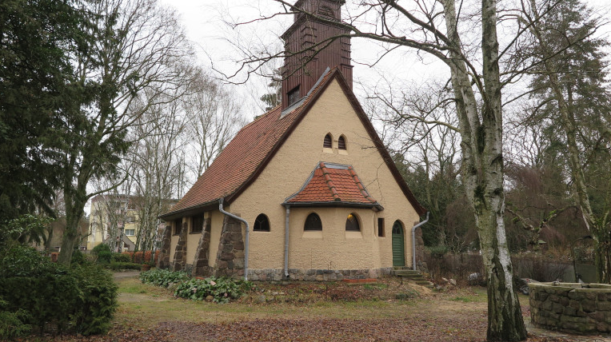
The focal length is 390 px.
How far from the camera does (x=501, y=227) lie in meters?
6.56

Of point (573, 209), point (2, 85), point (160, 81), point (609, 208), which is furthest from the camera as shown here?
point (573, 209)

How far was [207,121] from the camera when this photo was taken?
27552 millimetres

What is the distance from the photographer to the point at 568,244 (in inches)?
864

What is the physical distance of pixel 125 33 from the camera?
14.9 m

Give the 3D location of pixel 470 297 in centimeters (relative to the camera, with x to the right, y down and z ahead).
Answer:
(577, 443, 1359)

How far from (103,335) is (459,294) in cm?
1198

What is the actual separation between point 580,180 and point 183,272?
46.8 ft

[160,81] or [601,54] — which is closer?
[601,54]

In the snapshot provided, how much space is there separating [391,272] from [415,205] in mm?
3376

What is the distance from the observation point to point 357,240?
13623mm

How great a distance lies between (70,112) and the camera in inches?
368

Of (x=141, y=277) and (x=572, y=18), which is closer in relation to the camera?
(x=572, y=18)

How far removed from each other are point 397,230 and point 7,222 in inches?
528

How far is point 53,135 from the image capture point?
8790 millimetres

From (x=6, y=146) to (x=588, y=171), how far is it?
22.6 metres

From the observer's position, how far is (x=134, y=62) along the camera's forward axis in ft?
51.4

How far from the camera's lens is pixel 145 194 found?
1069 inches

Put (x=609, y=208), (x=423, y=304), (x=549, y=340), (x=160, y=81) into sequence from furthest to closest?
1. (x=160, y=81)
2. (x=423, y=304)
3. (x=609, y=208)
4. (x=549, y=340)

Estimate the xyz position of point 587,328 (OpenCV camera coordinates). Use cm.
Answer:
(492, 274, 680)

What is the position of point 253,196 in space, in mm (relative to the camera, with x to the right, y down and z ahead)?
(-1812, 884, 13602)

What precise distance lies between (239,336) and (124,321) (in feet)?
9.18

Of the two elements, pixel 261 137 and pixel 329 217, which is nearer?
pixel 329 217
